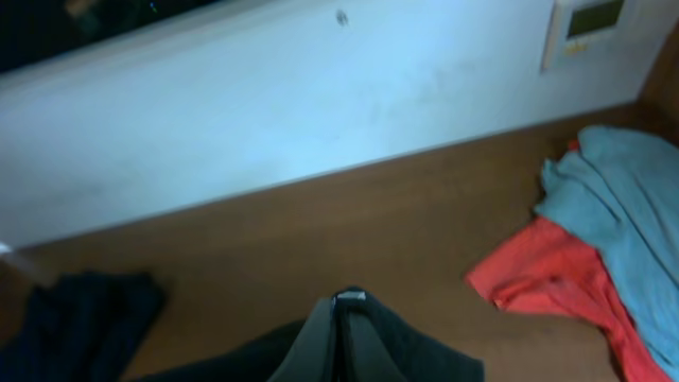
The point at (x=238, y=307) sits 64.5 cm from the camera.
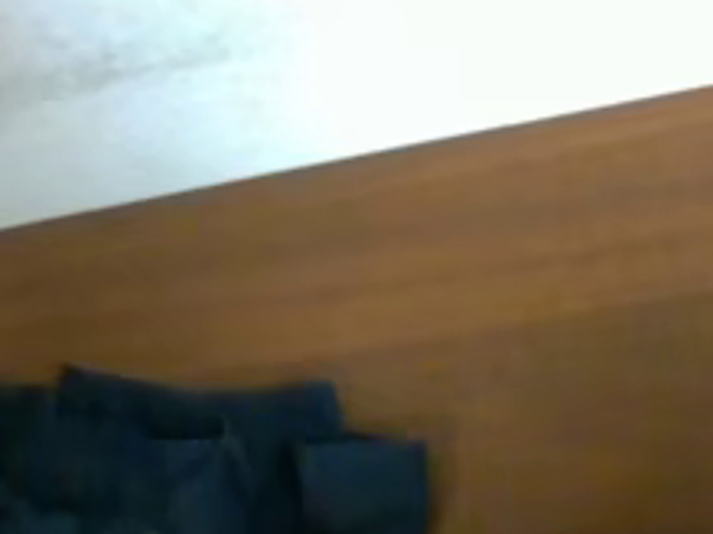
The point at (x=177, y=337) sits 68.2 cm from the camera.
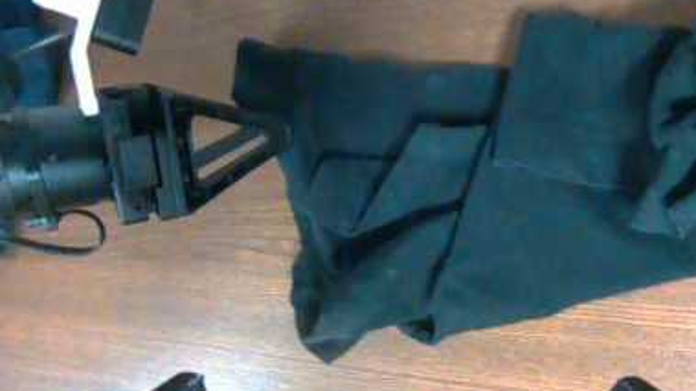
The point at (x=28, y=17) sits 57.3 cm from the camera.
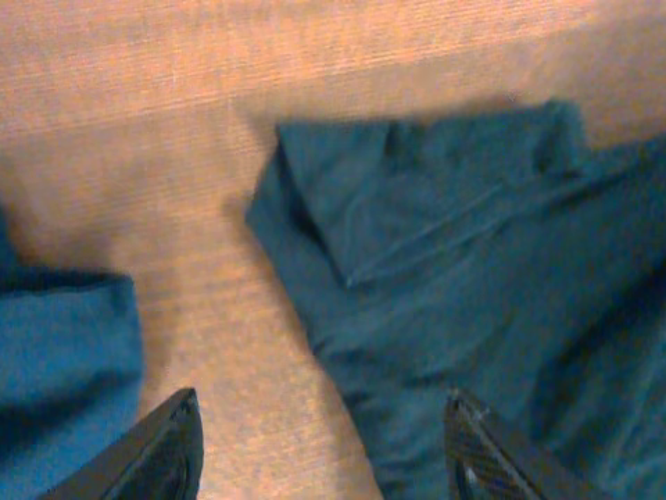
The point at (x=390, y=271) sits 21.2 cm from the camera.
